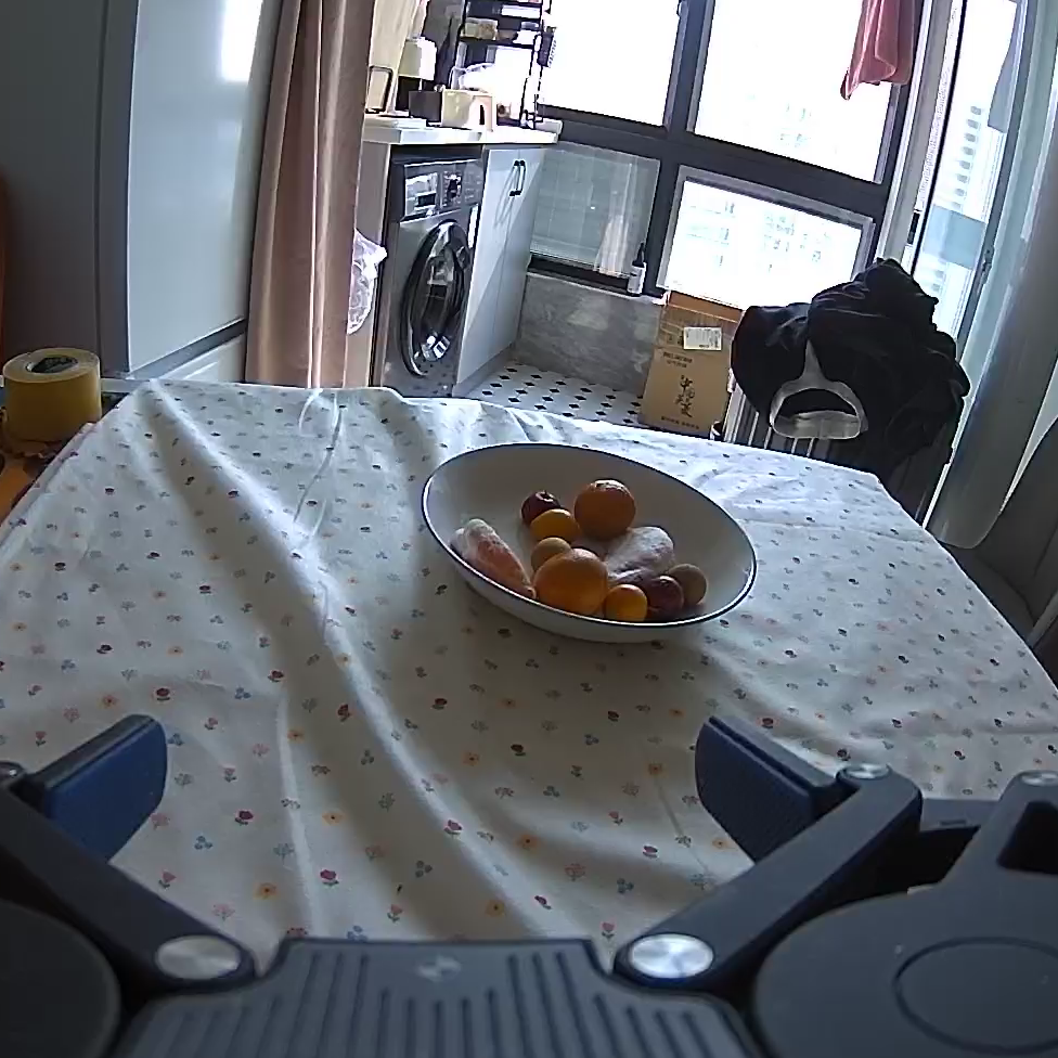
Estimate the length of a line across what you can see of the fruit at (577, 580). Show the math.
Physical size ≈ 4.0 cm
Edge pixels: (537, 570), (609, 589)
Apparent size = √((609 − 537)² + (589 − 570)²) = 74 px
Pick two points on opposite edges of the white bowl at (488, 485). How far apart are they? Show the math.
Physical size ≈ 20.1 cm
Edge pixels: (424, 490), (743, 596)
Apparent size = √((743 − 424)² + (596 − 490)²) = 336 px
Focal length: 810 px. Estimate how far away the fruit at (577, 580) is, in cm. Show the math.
Distance from the camera = focal length × physical size / apparent size = 810 × 4.0 / 74 = 43.8 cm
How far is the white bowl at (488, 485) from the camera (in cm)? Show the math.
Distance from the camera = focal length × physical size / apparent size = 810 × 20.1 / 336 = 48.5 cm
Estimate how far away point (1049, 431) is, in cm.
112.1
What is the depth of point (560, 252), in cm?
297.1
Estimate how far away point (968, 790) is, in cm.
35.6
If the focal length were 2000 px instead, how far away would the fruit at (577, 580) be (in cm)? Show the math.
Distance from the camera = focal length × physical size / apparent size = 2000 × 4.0 / 74 = 108.1 cm
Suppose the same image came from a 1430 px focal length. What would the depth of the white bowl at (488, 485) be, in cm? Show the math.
Distance from the camera = focal length × physical size / apparent size = 1430 × 20.1 / 336 = 85.5 cm
